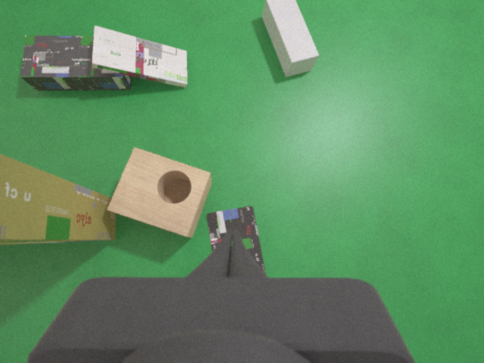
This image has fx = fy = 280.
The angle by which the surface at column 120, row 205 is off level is 0 degrees.
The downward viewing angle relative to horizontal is 77 degrees.
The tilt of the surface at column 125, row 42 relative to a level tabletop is 24 degrees.
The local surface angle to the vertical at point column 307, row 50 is 90 degrees.
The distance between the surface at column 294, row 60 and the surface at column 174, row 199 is 8 in.
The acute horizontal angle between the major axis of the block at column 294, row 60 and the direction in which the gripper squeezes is 71 degrees.
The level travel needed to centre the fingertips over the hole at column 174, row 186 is 3 in.
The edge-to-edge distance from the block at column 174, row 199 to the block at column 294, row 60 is 7 in.
